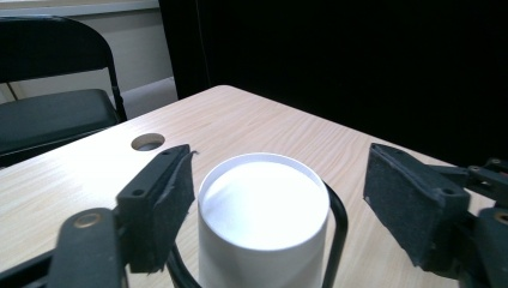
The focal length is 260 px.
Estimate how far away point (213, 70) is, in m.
1.463
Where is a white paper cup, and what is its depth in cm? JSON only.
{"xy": [264, 201], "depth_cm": 11.6}
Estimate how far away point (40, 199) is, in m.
0.297
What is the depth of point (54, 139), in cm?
82.3
